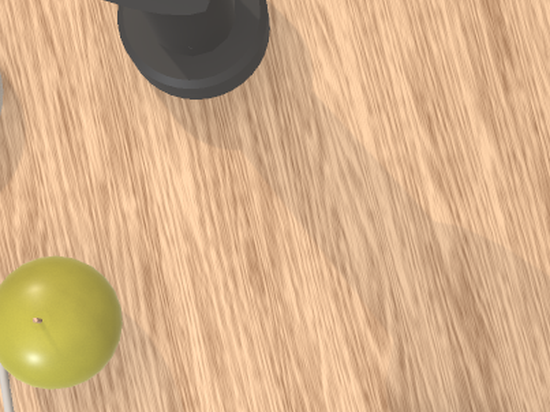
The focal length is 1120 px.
The camera is separated from the surface at (206, 85) by sixty-two centimetres.
The distance from the camera to the surface at (509, 315) comes out to sixty-three centimetres.
Along the camera's viewing axis, the surface at (445, 322) is sixty-three centimetres out.
The depth of the surface at (249, 0) is sixty-three centimetres.
distance from the surface at (418, 0) to the surface at (206, 85) is roughly fourteen centimetres
